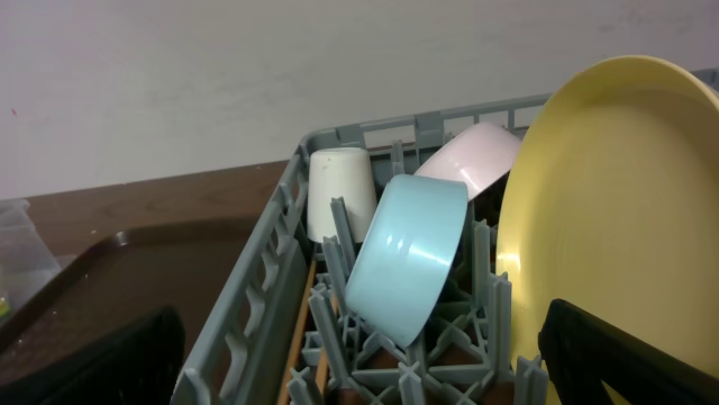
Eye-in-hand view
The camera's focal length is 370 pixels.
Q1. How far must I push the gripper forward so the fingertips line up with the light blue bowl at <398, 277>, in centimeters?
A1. The light blue bowl at <398, 277> is 9.7 centimeters ahead.

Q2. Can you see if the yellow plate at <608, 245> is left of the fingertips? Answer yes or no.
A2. No.

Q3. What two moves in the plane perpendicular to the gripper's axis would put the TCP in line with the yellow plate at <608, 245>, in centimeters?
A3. To line the gripper up with the yellow plate at <608, 245> in its own frame, it should move 13.3 centimeters to the right and 3.0 centimeters down.

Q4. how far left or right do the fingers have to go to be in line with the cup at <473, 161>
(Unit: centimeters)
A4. Roughly 9.1 centimeters to the right.

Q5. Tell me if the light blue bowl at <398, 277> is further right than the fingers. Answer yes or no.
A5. Yes.

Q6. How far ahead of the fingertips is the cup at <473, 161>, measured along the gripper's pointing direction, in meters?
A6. About 0.202 meters along the axis.

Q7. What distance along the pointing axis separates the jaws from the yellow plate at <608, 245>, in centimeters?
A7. The yellow plate at <608, 245>: 9.3 centimeters.

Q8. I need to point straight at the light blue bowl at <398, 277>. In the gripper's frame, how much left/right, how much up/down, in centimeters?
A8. To line the gripper up with the light blue bowl at <398, 277> in its own frame, it should move 2.3 centimeters to the right and 5.3 centimeters down.

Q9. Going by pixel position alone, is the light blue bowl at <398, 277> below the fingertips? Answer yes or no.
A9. No.

